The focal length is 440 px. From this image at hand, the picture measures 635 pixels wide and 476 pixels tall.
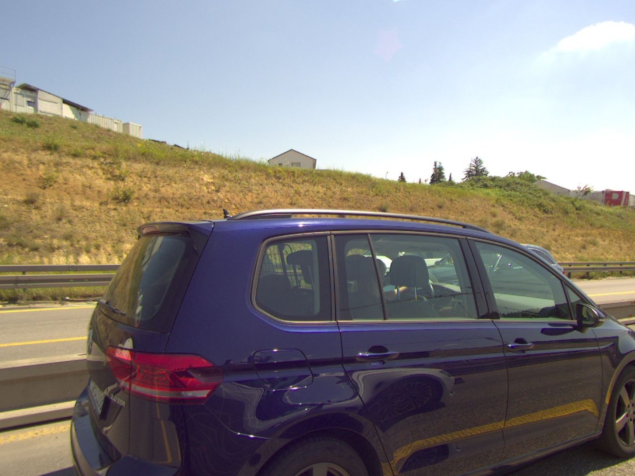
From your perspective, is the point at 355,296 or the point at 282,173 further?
the point at 282,173

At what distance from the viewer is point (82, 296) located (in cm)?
224

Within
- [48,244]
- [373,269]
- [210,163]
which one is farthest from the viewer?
[210,163]

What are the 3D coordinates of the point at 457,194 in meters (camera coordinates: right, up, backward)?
(11.31, 3.39, -36.44)

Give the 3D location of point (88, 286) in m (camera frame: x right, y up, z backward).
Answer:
(-1.20, -0.25, -2.23)

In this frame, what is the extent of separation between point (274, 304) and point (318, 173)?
26.8 m

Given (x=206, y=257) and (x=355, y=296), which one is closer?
(x=206, y=257)

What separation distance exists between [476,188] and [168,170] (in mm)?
27681

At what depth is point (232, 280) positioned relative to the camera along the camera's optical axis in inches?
122

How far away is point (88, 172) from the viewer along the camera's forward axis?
757 inches

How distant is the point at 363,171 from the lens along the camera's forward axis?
33052 millimetres

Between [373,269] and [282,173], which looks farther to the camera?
[282,173]

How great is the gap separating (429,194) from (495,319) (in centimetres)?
3245

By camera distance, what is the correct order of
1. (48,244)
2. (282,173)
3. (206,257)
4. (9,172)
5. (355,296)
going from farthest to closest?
(282,173), (9,172), (48,244), (355,296), (206,257)

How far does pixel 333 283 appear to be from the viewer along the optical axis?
11.6 feet

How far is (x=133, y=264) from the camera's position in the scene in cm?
159

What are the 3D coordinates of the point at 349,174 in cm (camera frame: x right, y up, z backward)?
(224, 433, -3159)

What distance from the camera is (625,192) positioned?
76499 mm

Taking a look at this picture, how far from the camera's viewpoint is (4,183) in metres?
16.3

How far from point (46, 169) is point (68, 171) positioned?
87 centimetres

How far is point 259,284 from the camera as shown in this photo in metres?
3.09

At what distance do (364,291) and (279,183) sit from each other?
2392cm

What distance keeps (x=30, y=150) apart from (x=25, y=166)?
1.48 metres
